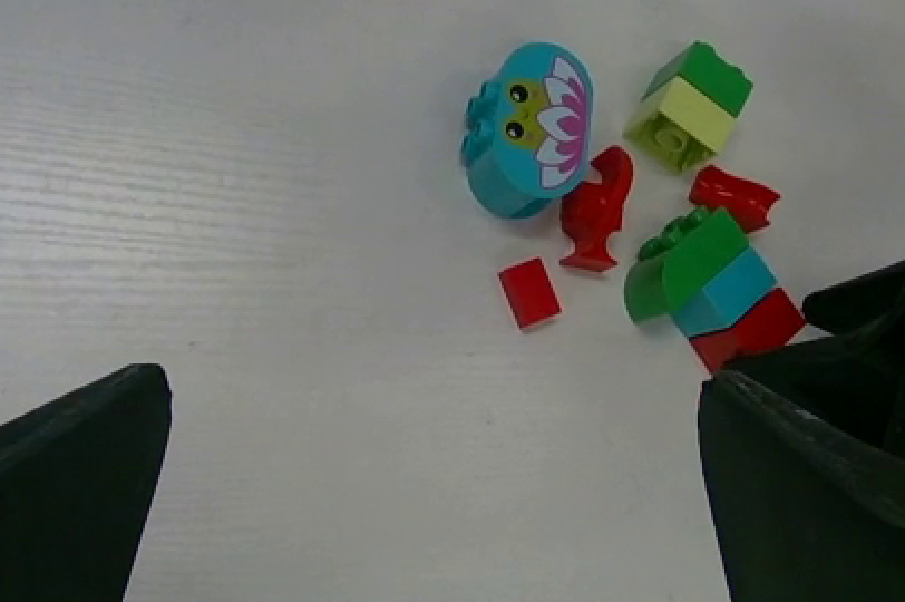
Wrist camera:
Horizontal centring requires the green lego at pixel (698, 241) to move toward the left.
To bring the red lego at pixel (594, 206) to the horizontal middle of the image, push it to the left.
